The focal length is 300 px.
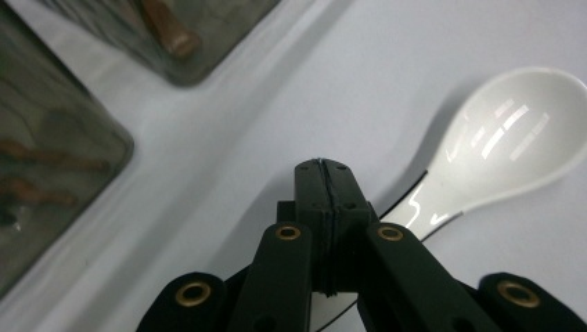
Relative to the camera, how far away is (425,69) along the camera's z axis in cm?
13.8

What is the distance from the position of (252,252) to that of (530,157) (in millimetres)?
118

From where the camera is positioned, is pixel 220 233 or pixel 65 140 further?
pixel 220 233

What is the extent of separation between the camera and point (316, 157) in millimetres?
120

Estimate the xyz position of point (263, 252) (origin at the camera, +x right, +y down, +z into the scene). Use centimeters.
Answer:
(-0.6, 1.8, 6.4)

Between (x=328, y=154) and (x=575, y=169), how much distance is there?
104mm

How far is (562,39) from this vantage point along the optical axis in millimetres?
150

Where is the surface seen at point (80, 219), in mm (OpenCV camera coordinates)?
(-76, 19, 106)

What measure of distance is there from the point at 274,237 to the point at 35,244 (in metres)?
0.08

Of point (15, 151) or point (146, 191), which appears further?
point (146, 191)

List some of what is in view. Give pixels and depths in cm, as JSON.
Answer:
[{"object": "white ceramic spoon", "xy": [499, 145], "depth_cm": 12.4}]

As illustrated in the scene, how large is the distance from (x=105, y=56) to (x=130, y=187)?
0.210 ft

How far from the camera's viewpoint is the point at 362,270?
0.241 ft

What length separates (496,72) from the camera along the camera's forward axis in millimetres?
140

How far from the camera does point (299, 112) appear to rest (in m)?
0.13

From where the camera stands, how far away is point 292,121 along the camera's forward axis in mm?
125

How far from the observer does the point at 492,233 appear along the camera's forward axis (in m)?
0.11

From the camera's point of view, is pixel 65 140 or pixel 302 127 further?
pixel 302 127
